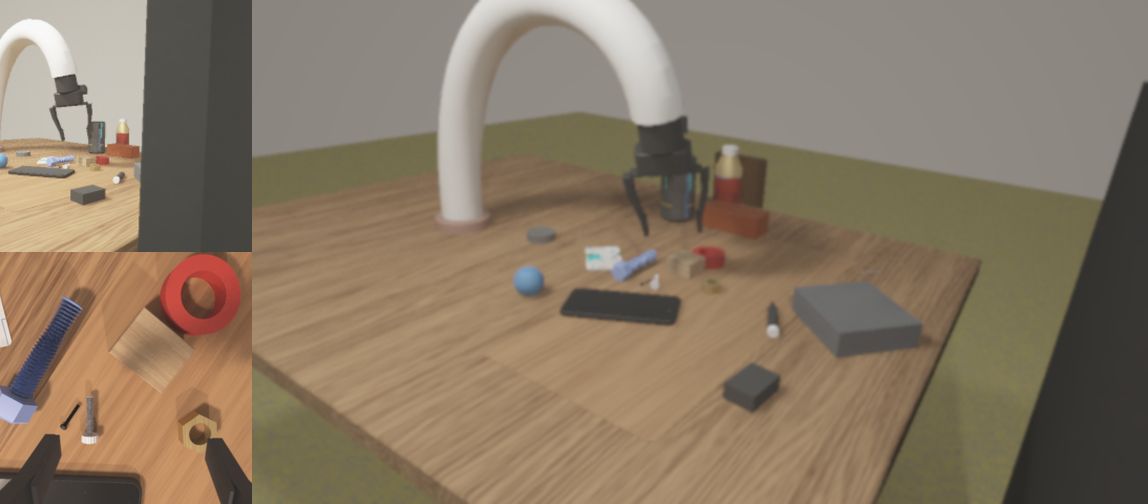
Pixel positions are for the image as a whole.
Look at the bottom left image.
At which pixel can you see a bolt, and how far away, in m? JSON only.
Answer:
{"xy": [89, 432], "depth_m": 0.199}

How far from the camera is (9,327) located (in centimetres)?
19.4

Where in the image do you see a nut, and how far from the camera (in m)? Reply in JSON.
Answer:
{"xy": [188, 424], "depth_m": 0.199}

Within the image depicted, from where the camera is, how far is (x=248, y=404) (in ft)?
0.709

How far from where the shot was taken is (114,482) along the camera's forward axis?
0.204 metres

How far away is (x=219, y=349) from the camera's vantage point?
8.24 inches

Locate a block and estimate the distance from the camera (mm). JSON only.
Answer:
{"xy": [152, 349], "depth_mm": 180}

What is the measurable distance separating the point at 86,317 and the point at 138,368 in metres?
0.055

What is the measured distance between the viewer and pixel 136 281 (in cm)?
19.8

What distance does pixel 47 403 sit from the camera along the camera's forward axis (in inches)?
7.94

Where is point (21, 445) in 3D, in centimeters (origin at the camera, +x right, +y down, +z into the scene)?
(-7.6, 4.9, 20.3)

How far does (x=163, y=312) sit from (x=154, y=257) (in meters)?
0.040

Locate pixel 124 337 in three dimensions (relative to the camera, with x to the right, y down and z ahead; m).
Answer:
(-0.001, -0.026, 0.177)

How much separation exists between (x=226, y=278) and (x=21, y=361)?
153 millimetres

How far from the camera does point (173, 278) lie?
7.15 inches

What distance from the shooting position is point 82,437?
0.651 feet

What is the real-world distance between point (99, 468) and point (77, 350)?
0.091 m
